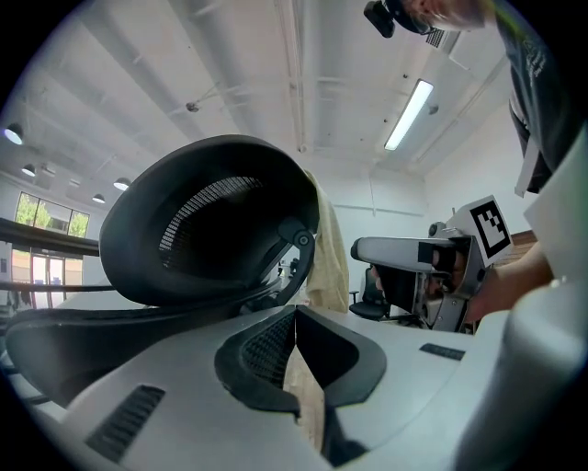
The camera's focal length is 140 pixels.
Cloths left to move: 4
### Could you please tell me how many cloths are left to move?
4 cloths

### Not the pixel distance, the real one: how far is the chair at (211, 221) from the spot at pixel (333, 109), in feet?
8.9 feet

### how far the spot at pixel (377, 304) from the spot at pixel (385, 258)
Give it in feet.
7.7 feet

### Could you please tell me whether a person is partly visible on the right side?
Yes, on the right.

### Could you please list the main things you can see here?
I can see black gripper fingers, a large black object with a mesh panel, a beige cloth, a person holding a device, and ceiling lights.

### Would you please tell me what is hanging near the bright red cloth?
The cloth is beige, not red; it hangs by a black object.

